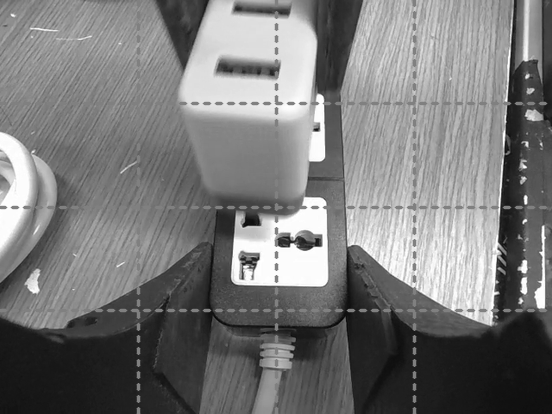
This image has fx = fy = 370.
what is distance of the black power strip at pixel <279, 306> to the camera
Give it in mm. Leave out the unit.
122
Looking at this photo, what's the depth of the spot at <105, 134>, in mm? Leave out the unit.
191
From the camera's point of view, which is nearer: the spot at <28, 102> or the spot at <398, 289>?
spot at <398, 289>
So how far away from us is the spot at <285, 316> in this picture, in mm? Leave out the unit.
121
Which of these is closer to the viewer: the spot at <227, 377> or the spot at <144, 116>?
spot at <227, 377>
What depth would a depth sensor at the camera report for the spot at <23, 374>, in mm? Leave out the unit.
44
